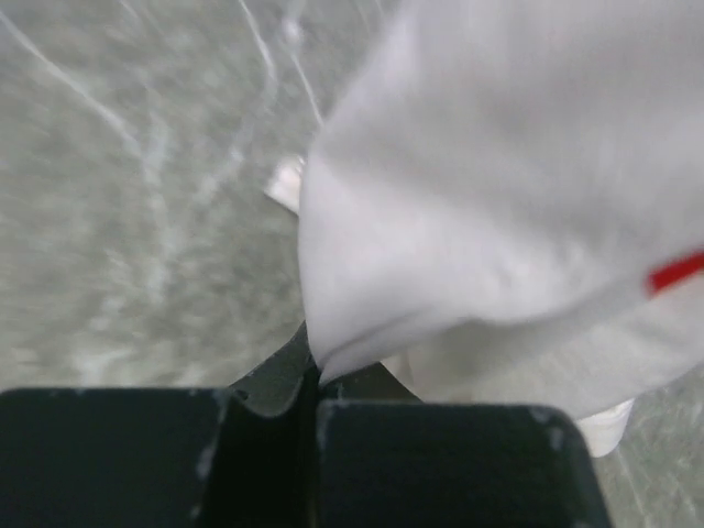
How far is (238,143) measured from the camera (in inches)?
10.22

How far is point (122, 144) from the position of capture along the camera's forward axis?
240mm

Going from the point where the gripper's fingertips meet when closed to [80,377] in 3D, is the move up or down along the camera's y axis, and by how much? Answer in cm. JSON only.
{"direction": "down", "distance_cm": 3.3}

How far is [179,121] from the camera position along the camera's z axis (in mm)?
255

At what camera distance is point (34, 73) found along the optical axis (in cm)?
24.1

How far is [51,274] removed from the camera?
20.6 centimetres

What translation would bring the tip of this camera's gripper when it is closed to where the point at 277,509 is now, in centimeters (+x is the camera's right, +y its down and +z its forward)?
(-0.5, 1.7, -8.8)

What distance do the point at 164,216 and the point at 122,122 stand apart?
0.211 feet

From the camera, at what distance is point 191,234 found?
0.232 meters

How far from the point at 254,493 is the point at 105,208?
0.218 metres

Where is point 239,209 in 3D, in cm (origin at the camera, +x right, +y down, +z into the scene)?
(-6.3, -3.3, 24.4)

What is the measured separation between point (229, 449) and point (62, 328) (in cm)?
20.2

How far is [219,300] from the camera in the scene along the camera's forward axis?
223 mm

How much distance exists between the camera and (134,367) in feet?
0.661

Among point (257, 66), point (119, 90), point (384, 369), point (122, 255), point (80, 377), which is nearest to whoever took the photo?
point (384, 369)

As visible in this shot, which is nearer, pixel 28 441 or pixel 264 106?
pixel 28 441

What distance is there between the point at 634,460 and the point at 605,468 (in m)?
0.022

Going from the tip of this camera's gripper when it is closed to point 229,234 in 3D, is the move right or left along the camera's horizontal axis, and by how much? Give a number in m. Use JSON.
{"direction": "left", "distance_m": 0.061}

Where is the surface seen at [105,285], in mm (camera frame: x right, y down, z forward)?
(-121, 9, 211)

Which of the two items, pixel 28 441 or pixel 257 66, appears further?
pixel 257 66

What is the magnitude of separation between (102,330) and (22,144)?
0.112m

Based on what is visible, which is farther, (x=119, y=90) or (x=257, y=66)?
(x=257, y=66)

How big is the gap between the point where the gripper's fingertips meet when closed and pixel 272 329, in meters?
0.085

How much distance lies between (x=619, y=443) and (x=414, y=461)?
29.0 centimetres

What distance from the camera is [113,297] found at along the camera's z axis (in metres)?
0.210

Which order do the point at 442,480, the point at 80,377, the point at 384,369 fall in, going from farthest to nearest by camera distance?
the point at 80,377
the point at 384,369
the point at 442,480

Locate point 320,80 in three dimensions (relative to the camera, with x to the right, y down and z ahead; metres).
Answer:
(-0.021, -0.128, 0.295)
